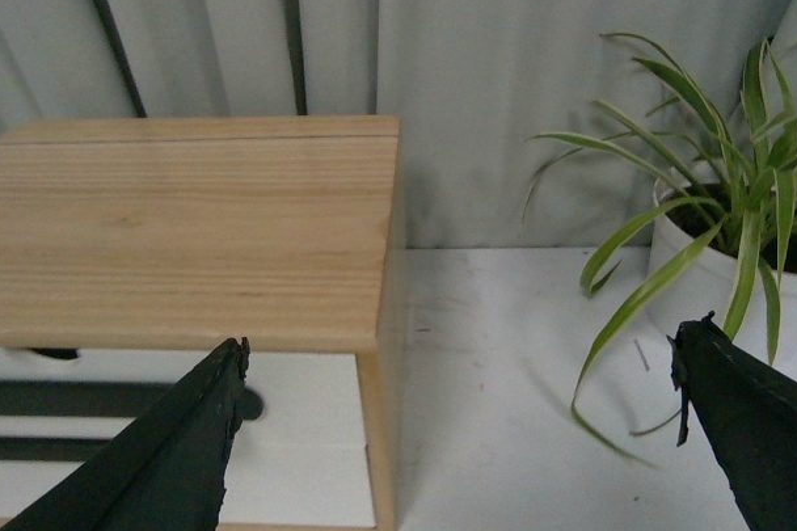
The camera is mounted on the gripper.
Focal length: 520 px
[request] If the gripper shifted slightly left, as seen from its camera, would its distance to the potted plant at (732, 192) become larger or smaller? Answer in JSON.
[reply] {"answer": "larger"}
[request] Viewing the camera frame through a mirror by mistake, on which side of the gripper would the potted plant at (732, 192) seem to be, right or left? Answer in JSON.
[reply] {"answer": "left"}
